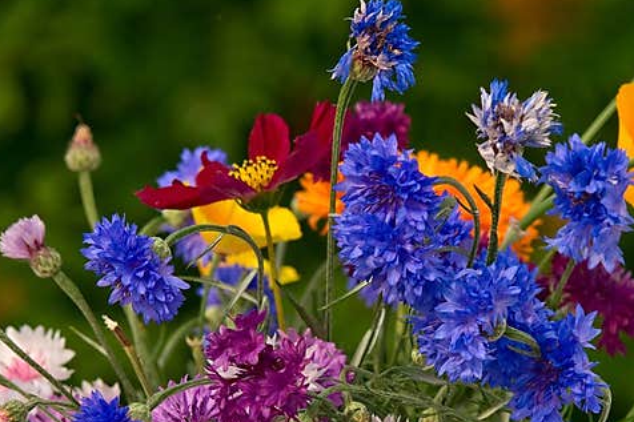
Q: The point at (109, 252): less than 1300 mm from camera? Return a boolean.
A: true
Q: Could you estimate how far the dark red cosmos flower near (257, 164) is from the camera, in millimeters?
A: 739 mm
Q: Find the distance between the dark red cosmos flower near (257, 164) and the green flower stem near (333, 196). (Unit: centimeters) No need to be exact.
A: 3 cm
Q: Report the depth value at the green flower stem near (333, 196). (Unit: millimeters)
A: 719 mm
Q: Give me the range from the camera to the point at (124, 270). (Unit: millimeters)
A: 696 mm
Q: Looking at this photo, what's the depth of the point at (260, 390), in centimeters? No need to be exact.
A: 68 cm
